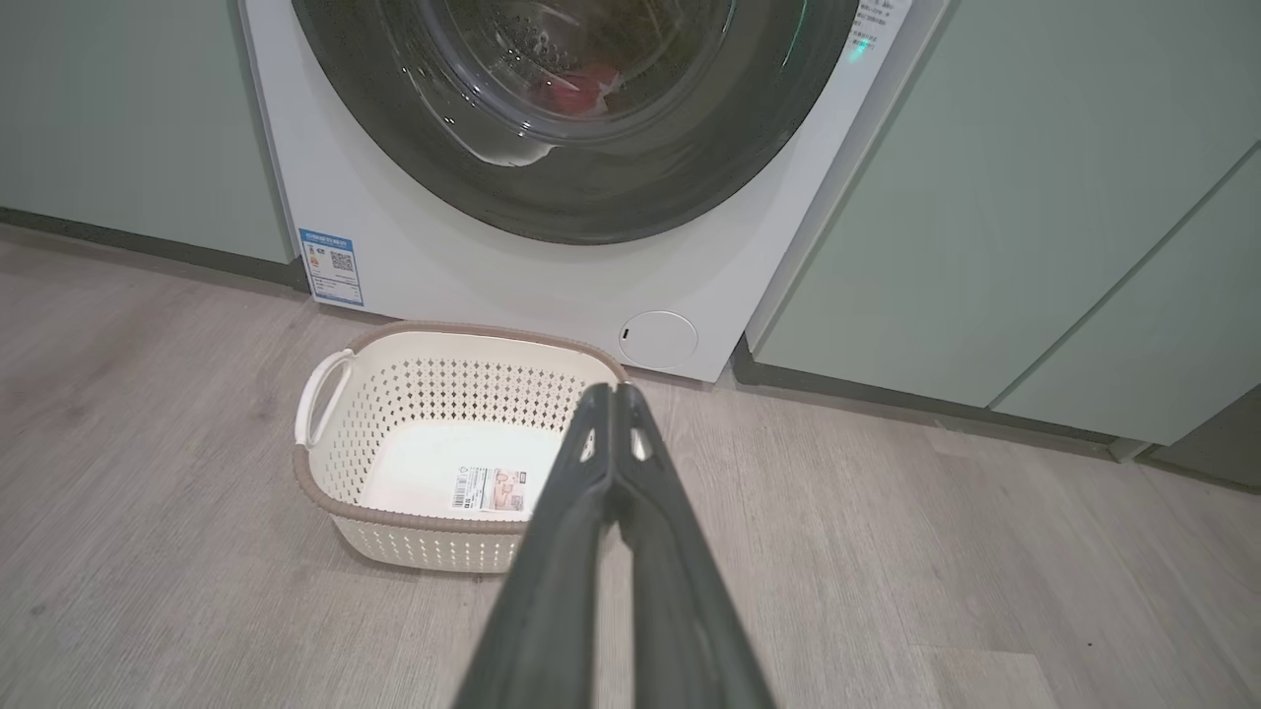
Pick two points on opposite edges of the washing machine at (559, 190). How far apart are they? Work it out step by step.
Real size ≈ 62.8 cm
Edge pixels: (281, 190), (817, 190)
Size in the image = 817 − 281 = 536 px
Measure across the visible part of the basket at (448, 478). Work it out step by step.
Real size ≈ 25.2 cm
Edge pixels: (435, 568), (472, 326)
Size in the image = √((472 − 435)² + (568 − 326)²) = 245 px
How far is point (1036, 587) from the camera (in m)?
0.648
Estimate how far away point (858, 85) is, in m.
0.462
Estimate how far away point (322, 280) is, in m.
0.669
